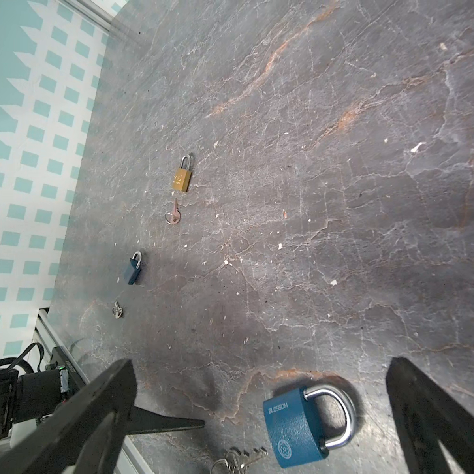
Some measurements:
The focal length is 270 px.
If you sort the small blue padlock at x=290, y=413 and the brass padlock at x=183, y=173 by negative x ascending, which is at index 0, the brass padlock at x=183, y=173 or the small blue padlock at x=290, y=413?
the small blue padlock
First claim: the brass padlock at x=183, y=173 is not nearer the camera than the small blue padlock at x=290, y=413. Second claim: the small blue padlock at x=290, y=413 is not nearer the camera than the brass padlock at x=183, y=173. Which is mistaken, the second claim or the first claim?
the second claim
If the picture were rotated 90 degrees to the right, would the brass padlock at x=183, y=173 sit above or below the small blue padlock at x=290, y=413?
above
